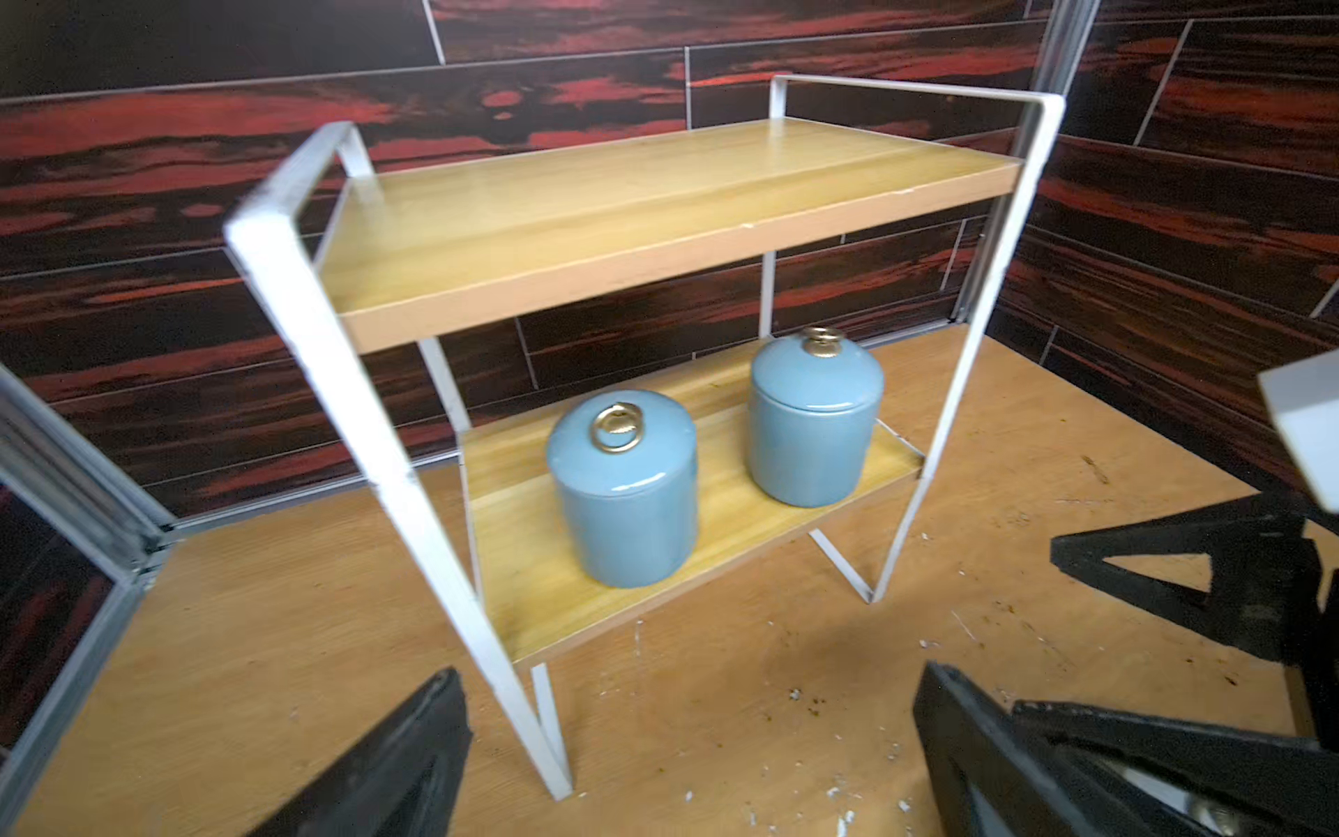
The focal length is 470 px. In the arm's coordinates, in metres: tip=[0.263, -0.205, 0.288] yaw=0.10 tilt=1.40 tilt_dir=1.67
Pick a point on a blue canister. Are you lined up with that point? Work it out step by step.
Blue canister: at (816, 393)
Going straight down, the gripper lands: below the picture
Gap right in the picture ≈ 0.067 m
Gap up in the picture ≈ 0.159 m
Picture right, in the arm's axes = (cos(yaw), sin(yaw)) = (cos(0.10), sin(0.10)) = (0.995, 0.100)
Picture up, in the arm's axes = (-sin(yaw), cos(yaw)) = (-0.100, 0.995)
Move = gap right × picture right + gap up × picture up = 0.067 × (0.995, 0.100) + 0.159 × (-0.100, 0.995) = (0.051, 0.165) m
Goal = tip + move = (0.263, -0.205) + (0.051, 0.165) = (0.314, -0.040) m
Distance to move = √(0.051² + 0.165²) = 0.173 m
Lined up (within 0.02 m)? 0.173 ≥ 0.02, so no
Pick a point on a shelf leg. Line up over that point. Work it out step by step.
Shelf leg: at (839, 556)
Going straight down, the gripper lands: below the picture
Gap right in the picture ≈ 0.141 m
Gap up in the picture ≈ 0.245 m
Picture right, in the arm's axes = (cos(yaw), sin(yaw)) = (cos(0.10), sin(0.10)) = (0.995, 0.100)
Picture up, in the arm's axes = (-sin(yaw), cos(yaw)) = (-0.100, 0.995)
Move = gap right × picture right + gap up × picture up = 0.141 × (0.995, 0.100) + 0.245 × (-0.100, 0.995) = (0.116, 0.258) m
Goal = tip + move = (0.263, -0.205) + (0.116, 0.258) = (0.379, 0.053) m
Distance to move = √(0.116² + 0.258²) = 0.283 m
Lined up before the move (within 0.02 m)? 0.283 ≥ 0.02, so no
